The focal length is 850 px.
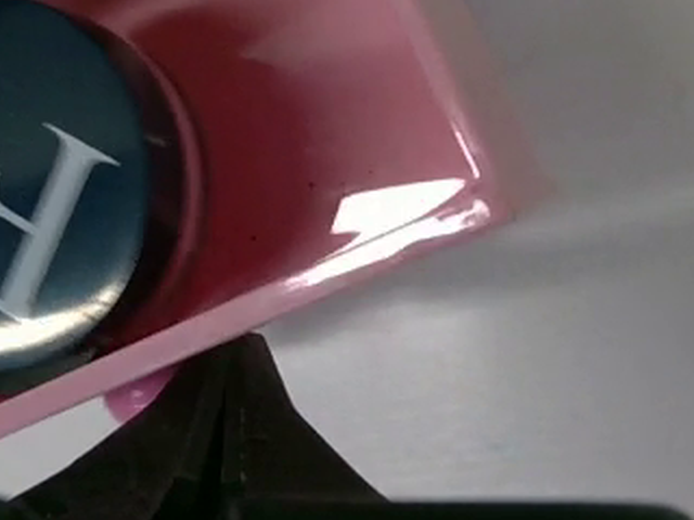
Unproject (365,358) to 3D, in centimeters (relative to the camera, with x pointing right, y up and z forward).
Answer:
(0.5, -3.0, 26.1)

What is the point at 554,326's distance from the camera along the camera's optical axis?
244mm

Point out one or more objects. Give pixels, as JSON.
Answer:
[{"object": "small pink knob", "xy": [122, 399]}]

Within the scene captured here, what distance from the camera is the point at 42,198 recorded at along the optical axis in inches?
5.23

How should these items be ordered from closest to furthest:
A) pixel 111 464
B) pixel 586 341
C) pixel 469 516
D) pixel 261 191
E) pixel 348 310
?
pixel 469 516, pixel 111 464, pixel 261 191, pixel 586 341, pixel 348 310

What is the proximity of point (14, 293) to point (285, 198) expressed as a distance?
0.057m

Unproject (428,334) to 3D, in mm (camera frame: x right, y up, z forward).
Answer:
(23, -22, 255)

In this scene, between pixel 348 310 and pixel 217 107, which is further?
pixel 348 310

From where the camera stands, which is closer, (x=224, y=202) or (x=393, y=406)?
(x=224, y=202)

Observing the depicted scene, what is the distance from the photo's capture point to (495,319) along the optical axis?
24.9 centimetres

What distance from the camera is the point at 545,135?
0.241 meters

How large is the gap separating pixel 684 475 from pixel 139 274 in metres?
0.170

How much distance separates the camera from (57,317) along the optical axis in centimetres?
13.2

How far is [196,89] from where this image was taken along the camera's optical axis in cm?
17.3

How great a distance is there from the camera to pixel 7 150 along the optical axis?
0.134 m

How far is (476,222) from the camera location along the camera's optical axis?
0.318 feet

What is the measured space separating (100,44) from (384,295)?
14.3 cm
